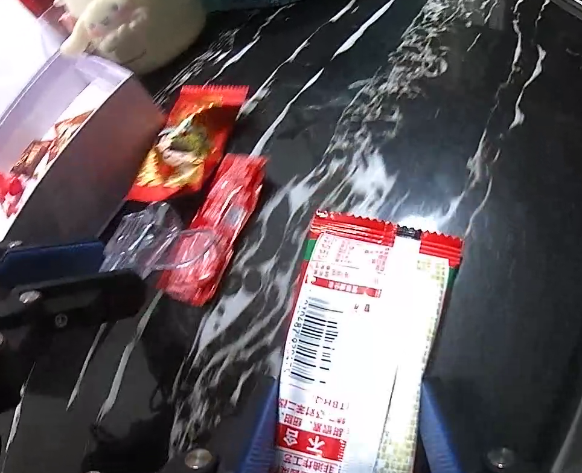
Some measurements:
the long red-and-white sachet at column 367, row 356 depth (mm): 114
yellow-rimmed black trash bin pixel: Not in this picture.
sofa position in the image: Not in view.
